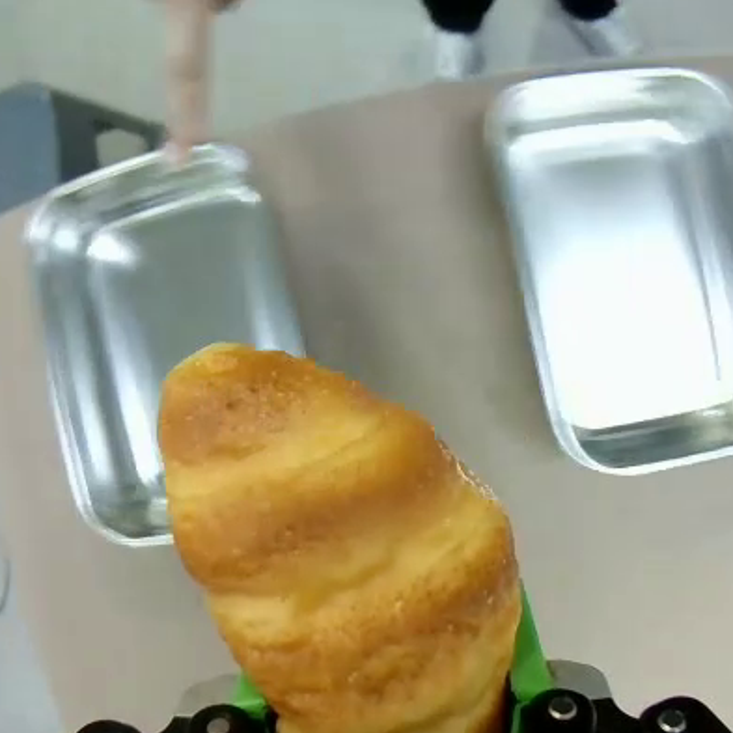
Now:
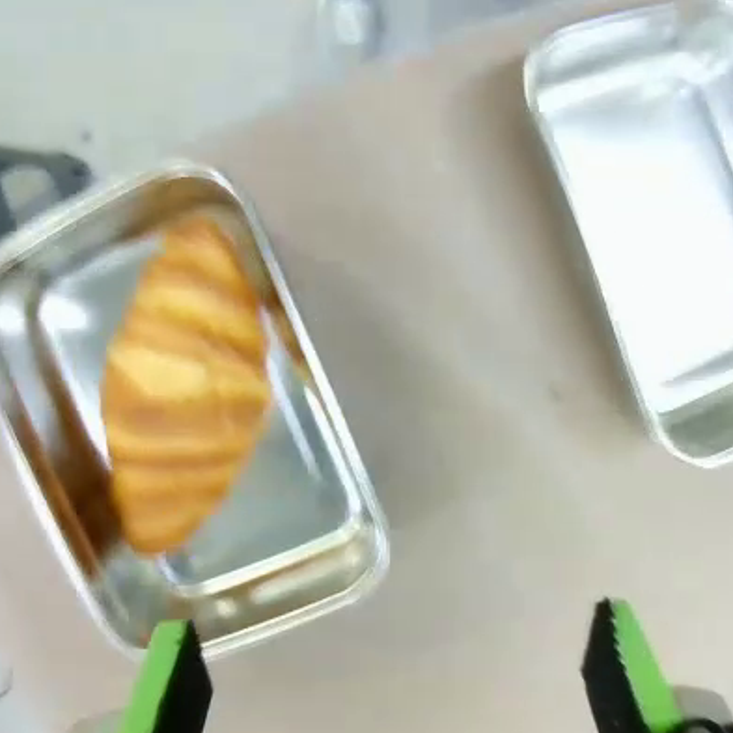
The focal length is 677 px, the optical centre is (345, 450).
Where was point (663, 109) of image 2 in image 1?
[638, 165]
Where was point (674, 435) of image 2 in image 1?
[586, 446]
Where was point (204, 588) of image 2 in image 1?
hidden
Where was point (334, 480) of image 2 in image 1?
hidden
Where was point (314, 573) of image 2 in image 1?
hidden
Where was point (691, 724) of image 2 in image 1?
on the gripper
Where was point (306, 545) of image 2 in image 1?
hidden
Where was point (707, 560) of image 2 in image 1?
[614, 577]
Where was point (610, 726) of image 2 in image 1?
on the gripper
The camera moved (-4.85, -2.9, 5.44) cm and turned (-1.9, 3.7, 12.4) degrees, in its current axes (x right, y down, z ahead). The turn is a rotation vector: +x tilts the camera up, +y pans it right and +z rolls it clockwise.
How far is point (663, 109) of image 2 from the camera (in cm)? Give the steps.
In image 1: (638, 165)
Lens distortion: too large to triangulate
Estimated depth ≈ 26.7 cm
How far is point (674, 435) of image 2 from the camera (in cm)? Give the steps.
In image 1: (586, 446)
Lens distortion: too large to triangulate
Estimated depth ≈ 27.0 cm
